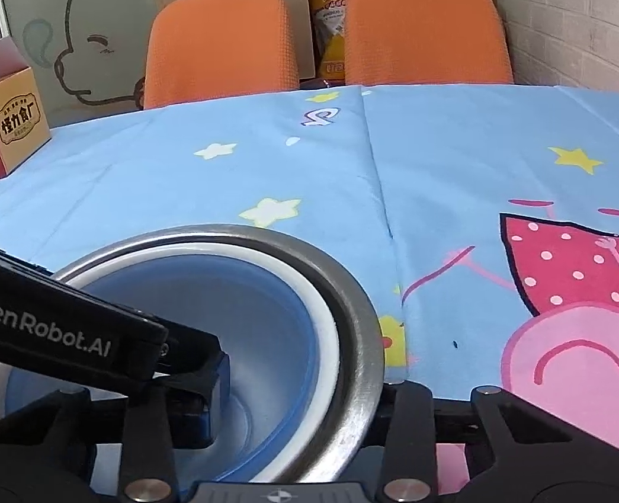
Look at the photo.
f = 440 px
(1) Find the distance between pixel column 270, row 385 and the camera.
A: 0.137 m
B: 0.066 m
Solution: A
(2) Pixel column 386, row 186: more than 0.2 m from the lens or not?
A: Yes
B: No
Solution: A
(3) Say the depth of pixel column 341, row 199.
A: 0.286 m
B: 0.109 m
C: 0.067 m
D: 0.176 m
Solution: A
